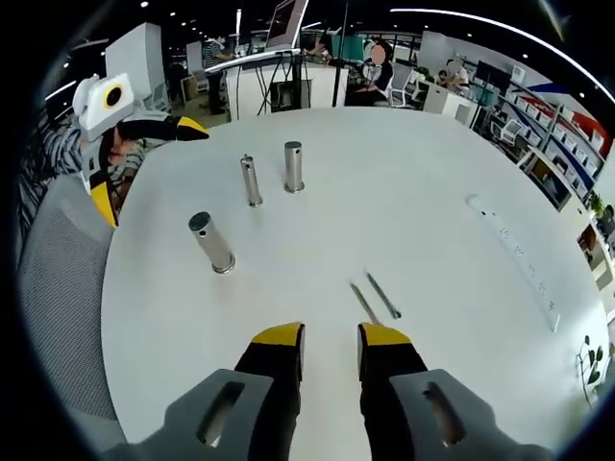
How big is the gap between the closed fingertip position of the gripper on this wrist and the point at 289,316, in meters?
0.04

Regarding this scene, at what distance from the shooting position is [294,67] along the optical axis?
1.822 feet

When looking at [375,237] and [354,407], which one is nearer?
[354,407]

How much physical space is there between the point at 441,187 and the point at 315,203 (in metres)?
0.22

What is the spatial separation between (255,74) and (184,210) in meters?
1.82

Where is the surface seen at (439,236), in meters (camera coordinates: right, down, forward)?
(0.150, 0.003, 0.223)

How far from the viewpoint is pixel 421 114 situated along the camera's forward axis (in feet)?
1.92

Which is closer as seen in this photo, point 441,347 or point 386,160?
point 441,347

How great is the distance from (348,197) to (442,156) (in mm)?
296

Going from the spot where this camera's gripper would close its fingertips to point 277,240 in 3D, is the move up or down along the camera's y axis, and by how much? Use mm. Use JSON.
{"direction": "up", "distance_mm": 56}

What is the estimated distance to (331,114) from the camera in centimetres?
45.7

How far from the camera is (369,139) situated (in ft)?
1.22

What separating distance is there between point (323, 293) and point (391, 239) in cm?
9.8

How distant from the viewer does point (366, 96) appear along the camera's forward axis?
1.81 meters

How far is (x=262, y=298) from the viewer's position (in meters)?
0.17

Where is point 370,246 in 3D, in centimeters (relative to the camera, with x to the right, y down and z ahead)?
(5.3, 1.2, 20.9)

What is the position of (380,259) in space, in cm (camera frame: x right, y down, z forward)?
(6.1, 2.6, 19.9)

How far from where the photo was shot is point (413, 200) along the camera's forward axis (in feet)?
0.86

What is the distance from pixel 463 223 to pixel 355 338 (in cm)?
22.6

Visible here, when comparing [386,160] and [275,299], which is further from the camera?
[386,160]

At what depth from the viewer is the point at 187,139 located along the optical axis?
19.3 cm

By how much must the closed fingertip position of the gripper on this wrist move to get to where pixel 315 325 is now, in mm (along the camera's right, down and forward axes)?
(-7, 13, 31)

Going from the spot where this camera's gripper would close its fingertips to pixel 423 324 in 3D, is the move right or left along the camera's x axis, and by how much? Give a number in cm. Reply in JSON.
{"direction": "right", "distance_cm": 9.2}

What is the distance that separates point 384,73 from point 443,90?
1344 millimetres

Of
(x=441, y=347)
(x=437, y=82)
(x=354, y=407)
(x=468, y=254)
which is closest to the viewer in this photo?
(x=354, y=407)

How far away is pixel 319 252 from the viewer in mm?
201

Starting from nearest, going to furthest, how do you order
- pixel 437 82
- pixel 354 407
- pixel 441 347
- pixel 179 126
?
pixel 354 407 < pixel 441 347 < pixel 179 126 < pixel 437 82
